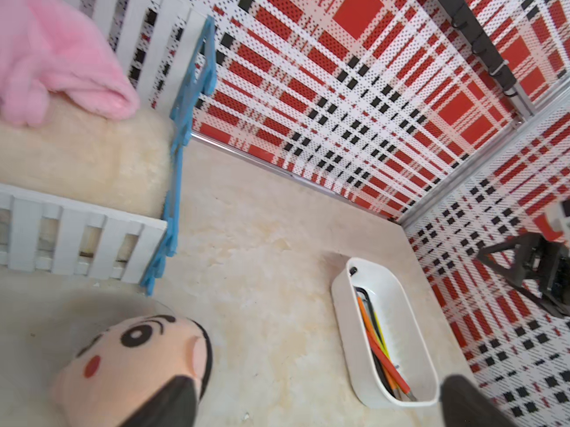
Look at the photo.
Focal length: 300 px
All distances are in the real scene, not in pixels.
distance from the point at 420,163 to the point at 358,59 is roughly 37.3 cm
Comparing the point at 155,232 and the point at 358,59, the more distant object is the point at 358,59.
In the real scene, the point at 155,232 and the point at 137,257 are separated by 4.3 cm, point to point.
Between the point at 420,163 and the point at 137,257, the one that comes first in depth is the point at 137,257.
Straight-line distance, the point at 323,149 to the point at 81,187: 54.5 cm.
